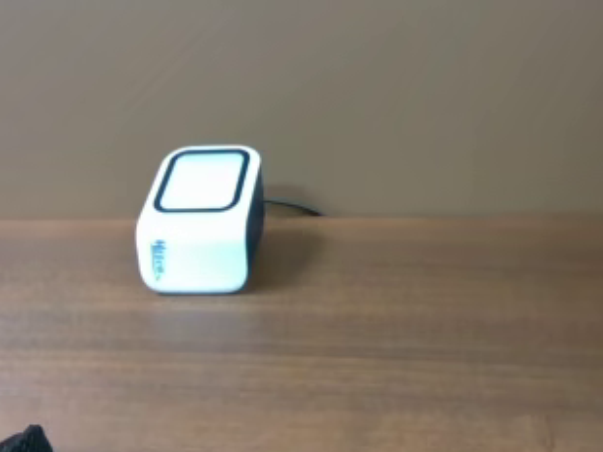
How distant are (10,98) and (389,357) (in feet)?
1.538

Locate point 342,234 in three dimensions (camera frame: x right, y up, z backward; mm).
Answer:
(40, -8, -603)

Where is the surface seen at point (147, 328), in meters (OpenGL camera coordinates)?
(-0.114, -0.077, -0.487)

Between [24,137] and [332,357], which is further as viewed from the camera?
[24,137]

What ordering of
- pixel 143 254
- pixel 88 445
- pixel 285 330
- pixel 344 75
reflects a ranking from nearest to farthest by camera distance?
pixel 88 445 → pixel 285 330 → pixel 143 254 → pixel 344 75

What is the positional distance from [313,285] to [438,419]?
0.186m

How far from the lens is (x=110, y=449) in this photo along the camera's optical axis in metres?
0.371

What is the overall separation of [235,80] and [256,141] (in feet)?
0.201

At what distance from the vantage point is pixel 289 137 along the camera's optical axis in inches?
24.49

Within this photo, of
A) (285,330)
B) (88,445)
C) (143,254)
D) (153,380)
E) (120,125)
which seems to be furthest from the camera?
(120,125)

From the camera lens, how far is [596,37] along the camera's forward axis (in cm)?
53.4

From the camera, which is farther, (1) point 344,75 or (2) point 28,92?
(2) point 28,92

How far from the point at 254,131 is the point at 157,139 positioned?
0.100 metres

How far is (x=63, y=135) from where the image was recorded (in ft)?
2.175

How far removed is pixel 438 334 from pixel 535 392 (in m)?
0.085

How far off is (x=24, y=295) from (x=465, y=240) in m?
0.384

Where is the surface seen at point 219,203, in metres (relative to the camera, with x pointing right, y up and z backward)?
(-0.065, 0.018, -0.523)

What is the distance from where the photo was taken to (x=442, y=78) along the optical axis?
57.2cm

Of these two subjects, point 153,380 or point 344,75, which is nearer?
point 153,380

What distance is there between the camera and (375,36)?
56.7 cm

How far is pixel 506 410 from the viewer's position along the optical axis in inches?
14.29

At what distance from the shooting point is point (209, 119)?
62.8cm

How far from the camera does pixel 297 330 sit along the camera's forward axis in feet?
1.522
